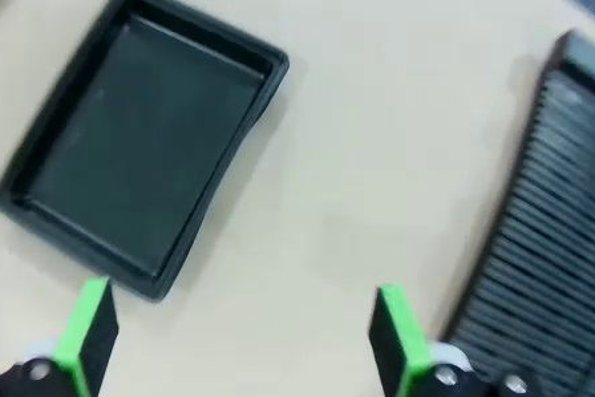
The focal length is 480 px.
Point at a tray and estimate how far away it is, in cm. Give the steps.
Location: (117, 169)
Edges: (74, 255), (203, 14)
Size in the image = √((203 − 74)² + (255 − 14)²) = 273 px
Physical size ≈ 18.7 cm
Distance from the camera = focal length × physical size ÷ size in the image = 480 × 18.7 ÷ 273 = 32.9 cm
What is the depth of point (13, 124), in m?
0.342
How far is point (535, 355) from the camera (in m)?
0.287
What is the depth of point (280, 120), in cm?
34.0
